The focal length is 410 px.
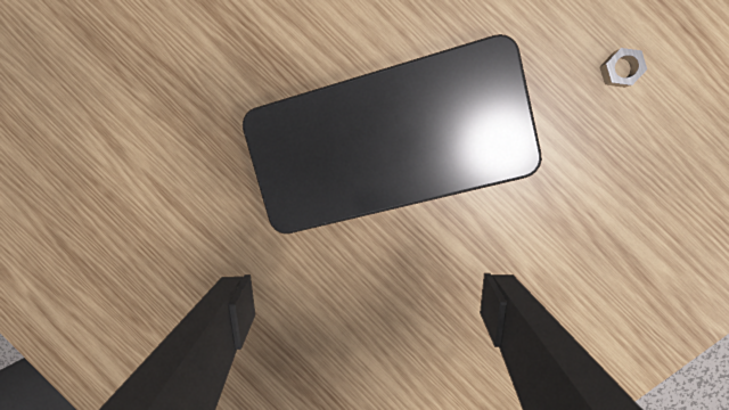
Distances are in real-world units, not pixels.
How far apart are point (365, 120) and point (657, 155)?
149 millimetres

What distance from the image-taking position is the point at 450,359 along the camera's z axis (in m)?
0.237

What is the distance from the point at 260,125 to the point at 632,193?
7.88 inches

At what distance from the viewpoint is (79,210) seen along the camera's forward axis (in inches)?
10.31

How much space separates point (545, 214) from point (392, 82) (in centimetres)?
10.7

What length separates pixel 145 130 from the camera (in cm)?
24.7

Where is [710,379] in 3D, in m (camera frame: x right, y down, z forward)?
(0.677, 0.342, 0.798)

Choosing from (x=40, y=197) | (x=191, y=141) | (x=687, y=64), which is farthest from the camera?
(x=40, y=197)

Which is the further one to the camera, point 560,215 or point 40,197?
point 40,197

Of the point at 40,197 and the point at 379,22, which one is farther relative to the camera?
the point at 40,197

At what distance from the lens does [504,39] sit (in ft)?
0.659

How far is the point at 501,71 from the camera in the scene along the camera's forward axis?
20.3 centimetres

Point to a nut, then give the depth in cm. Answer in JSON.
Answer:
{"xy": [635, 67], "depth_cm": 19.7}

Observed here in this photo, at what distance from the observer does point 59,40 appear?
0.247 metres

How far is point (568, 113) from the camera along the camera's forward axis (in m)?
0.209

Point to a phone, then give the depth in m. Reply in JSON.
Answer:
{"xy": [395, 137], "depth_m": 0.216}

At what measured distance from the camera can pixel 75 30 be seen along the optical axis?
0.802ft

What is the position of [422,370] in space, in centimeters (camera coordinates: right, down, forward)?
(3.4, 9.8, 24.1)
